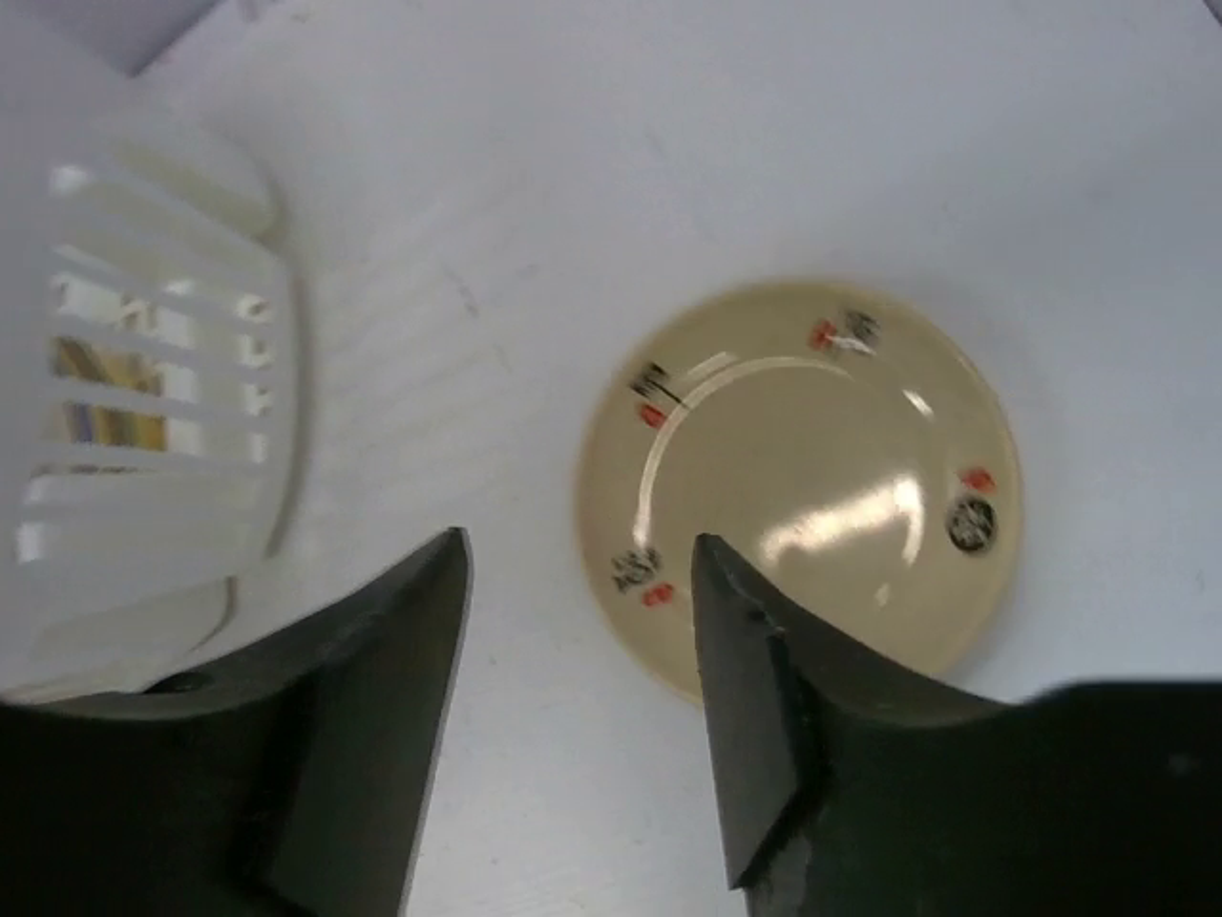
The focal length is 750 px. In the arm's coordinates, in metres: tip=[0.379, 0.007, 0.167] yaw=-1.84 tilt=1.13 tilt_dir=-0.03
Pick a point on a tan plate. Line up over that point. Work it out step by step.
Tan plate: pixel (823, 478)
Spot straight below the gripper: (770, 584)
Error right in the picture: about 0.022 m
Error up in the picture: about 0.038 m
Picture right, in the arm's axes = (cos(yaw), sin(yaw)) = (cos(-1.84), sin(-1.84)) = (-0.266, -0.964)
Picture up, in the arm's axes = (-sin(yaw), cos(yaw)) = (0.964, -0.266)
Move = error right * picture right + error up * picture up = 0.022 * (-0.266, -0.964) + 0.038 * (0.964, -0.266) = (0.031, -0.031) m
New position = tip + move = (0.379, 0.007) + (0.031, -0.031) = (0.410, -0.024) m
Distance to move = sqrt(0.031^2 + (-0.031)^2) = 0.044 m
Lined up to begin with (within 0.02 m)? 0.044 >= 0.02, so no
